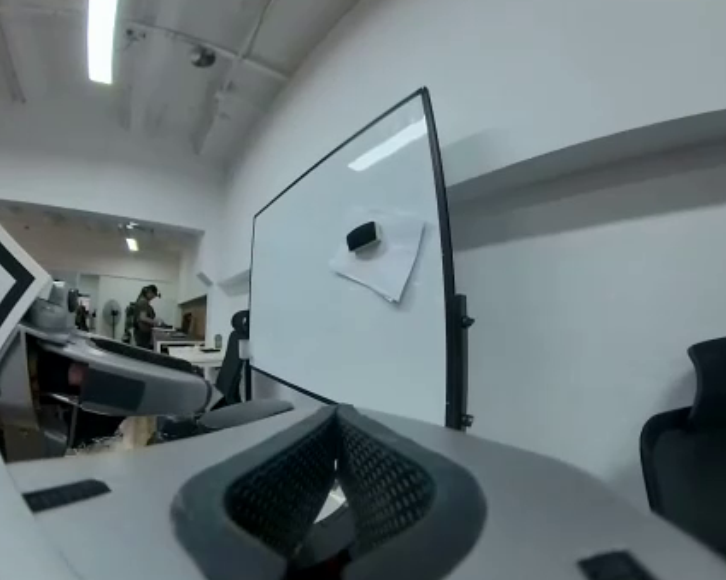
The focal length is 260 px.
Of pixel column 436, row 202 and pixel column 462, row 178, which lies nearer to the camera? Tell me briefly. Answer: Should be pixel column 436, row 202.
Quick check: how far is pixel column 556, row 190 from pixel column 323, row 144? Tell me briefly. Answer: Estimated: 108.9 cm.
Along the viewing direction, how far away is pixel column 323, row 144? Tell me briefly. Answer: 123.0 cm or so.
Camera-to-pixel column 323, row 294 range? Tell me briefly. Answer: Maybe 85.2 cm.
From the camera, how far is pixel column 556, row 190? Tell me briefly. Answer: 61.1 cm from the camera.
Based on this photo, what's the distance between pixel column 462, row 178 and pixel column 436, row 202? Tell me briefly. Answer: Straight line: 19.6 cm.
